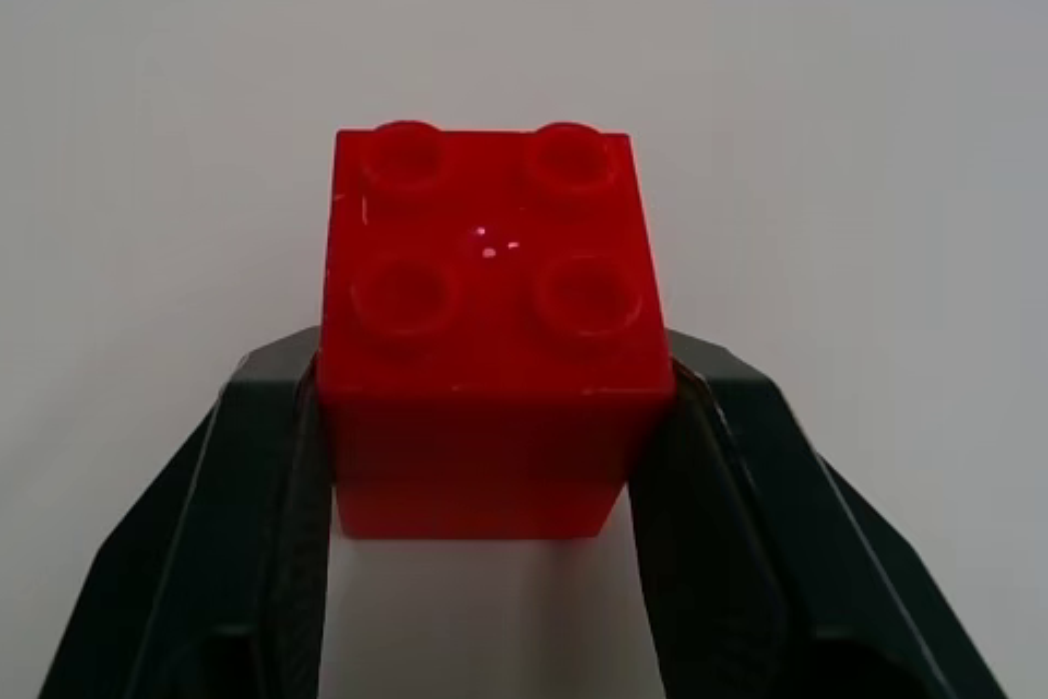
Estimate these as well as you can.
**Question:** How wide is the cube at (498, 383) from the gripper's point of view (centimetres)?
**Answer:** Just about 3.0cm.

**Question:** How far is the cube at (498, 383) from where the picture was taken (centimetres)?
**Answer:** Its depth is about 7.3cm.

